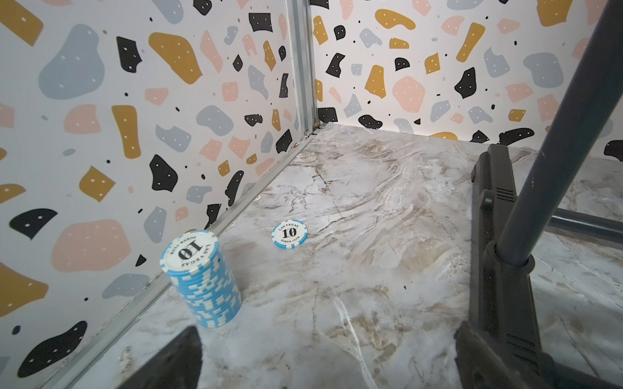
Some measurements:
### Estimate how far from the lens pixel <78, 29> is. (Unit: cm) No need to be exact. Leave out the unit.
24

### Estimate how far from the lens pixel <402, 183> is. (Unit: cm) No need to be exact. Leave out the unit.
36

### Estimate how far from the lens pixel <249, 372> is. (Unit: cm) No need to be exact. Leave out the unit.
20

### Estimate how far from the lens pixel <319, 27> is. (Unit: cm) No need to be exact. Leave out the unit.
47

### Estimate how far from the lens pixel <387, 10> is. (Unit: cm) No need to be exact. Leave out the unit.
40

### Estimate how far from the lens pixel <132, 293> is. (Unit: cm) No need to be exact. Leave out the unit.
32

